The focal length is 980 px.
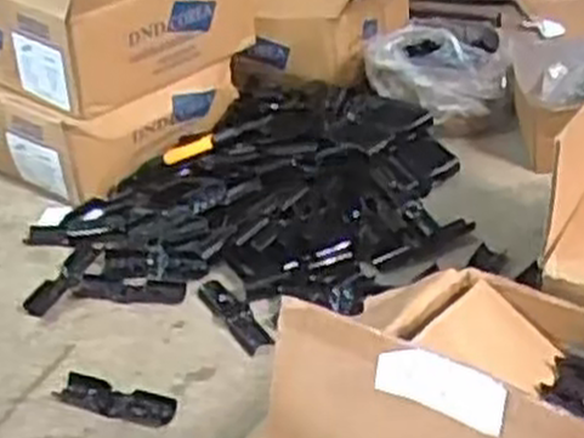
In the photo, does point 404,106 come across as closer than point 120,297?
No

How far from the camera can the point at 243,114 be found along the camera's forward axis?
1.45 meters

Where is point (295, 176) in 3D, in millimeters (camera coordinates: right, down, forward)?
(5, -51, 1184)

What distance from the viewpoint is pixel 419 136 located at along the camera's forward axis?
130.1cm

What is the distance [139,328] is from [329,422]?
18.39 inches

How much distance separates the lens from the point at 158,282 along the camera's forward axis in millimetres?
1142

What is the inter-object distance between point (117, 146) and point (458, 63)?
0.47 metres

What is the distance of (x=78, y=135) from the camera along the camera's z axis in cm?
123.8

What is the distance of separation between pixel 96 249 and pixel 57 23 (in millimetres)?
272

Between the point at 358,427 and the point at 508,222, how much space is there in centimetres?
55.6

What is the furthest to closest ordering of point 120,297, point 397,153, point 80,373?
point 397,153 → point 120,297 → point 80,373

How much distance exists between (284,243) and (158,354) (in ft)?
0.60

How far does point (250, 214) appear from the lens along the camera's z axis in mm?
1140

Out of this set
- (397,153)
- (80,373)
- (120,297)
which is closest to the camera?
(80,373)

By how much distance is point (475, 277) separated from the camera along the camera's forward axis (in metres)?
0.90

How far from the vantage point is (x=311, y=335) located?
2.260ft

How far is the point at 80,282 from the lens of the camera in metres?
1.15

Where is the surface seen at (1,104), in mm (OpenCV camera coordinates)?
(-371, -147, 1290)

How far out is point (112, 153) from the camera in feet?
4.18

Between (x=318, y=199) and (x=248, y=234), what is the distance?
0.326ft

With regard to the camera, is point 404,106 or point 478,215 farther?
point 404,106

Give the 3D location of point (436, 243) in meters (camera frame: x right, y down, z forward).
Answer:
(0.169, 0.029, 1.138)

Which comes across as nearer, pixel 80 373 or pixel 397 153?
pixel 80 373
